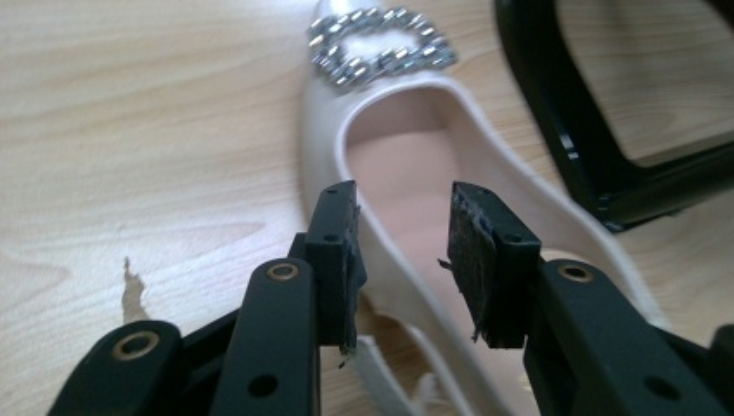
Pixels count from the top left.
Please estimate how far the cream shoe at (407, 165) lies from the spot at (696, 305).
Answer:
18.3 centimeters
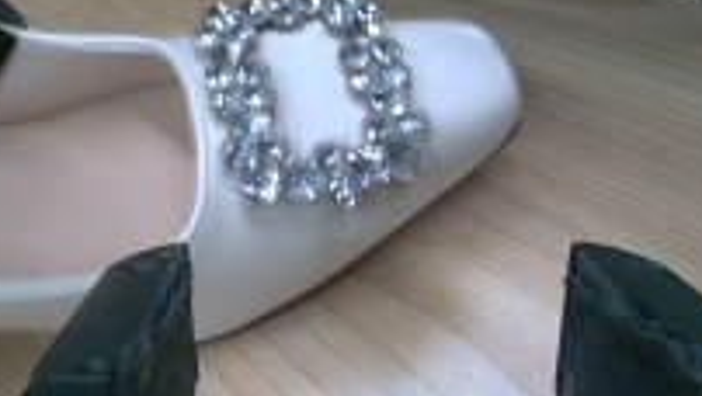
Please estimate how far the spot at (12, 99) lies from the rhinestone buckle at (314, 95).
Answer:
7.4 centimeters
